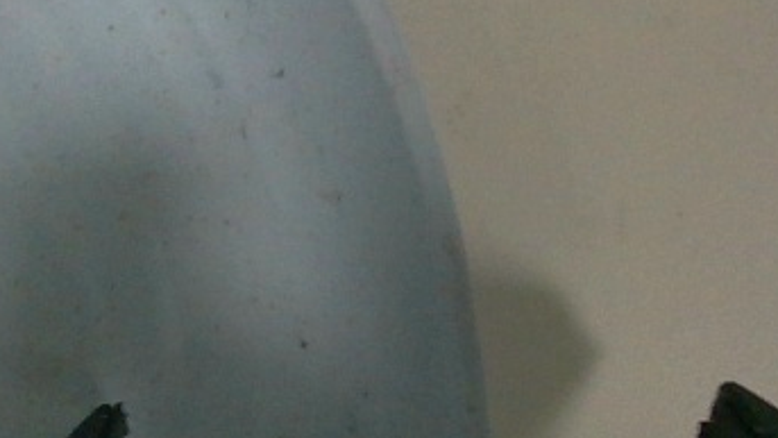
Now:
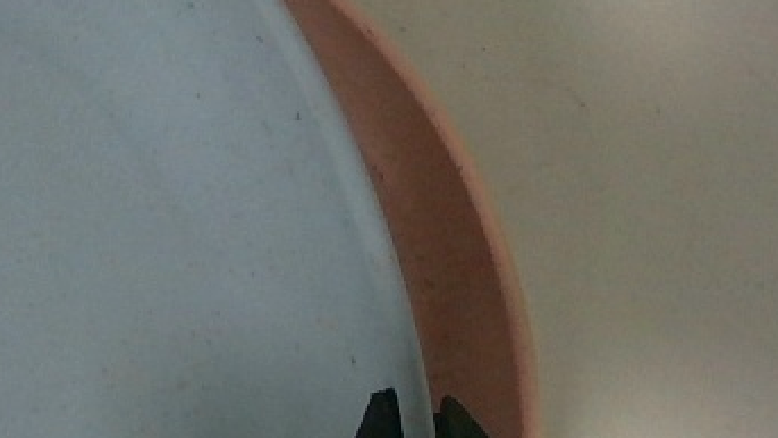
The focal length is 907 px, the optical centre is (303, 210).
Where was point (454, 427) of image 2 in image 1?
on the gripper
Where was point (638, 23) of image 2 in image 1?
out of view
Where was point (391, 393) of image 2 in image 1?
on the gripper
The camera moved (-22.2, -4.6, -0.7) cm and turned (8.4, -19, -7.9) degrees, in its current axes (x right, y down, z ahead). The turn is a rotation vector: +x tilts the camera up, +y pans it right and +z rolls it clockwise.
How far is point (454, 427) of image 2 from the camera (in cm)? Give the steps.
Same point in image 1: it moves with the camera, so can't triangulate
Estimated depth ≈ 9.0 cm
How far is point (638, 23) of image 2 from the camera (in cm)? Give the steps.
Same point in image 1: out of view, so can't triangulate
Estimated depth ≈ 18.5 cm
